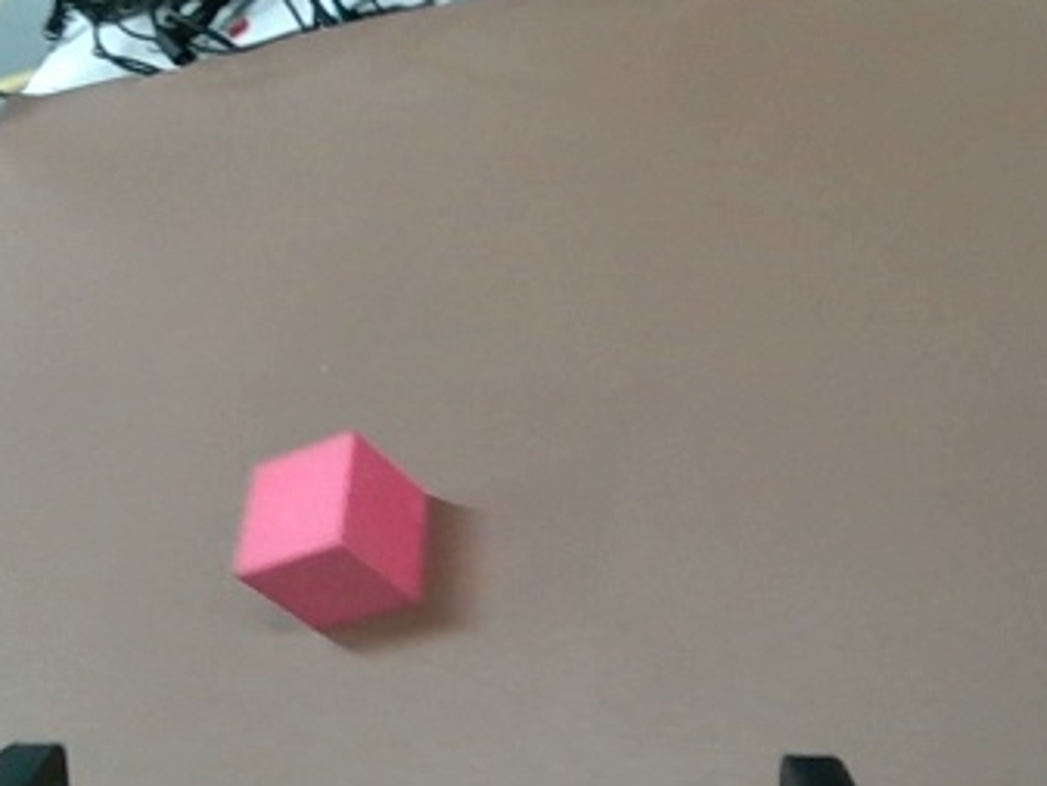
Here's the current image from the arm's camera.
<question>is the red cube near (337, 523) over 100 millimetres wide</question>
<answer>Nope</answer>
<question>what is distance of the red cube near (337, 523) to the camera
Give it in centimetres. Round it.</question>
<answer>The red cube near (337, 523) has a depth from the camera of 51 centimetres.</answer>
